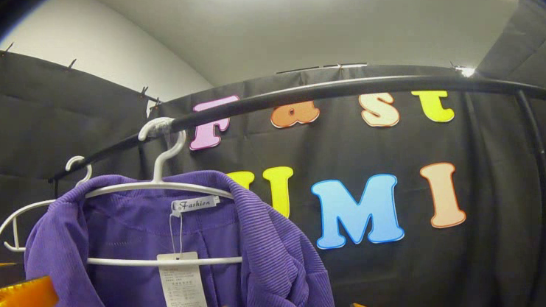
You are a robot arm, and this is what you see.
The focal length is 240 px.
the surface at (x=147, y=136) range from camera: 26 centimetres
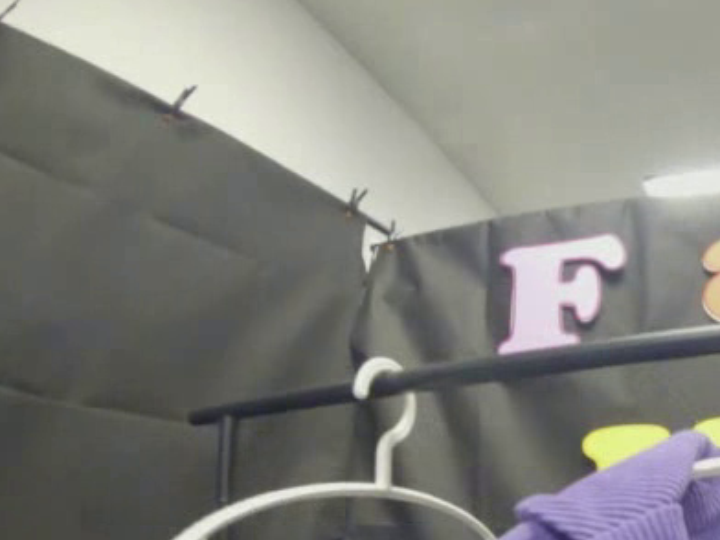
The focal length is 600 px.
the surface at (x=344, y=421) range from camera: 127 centimetres
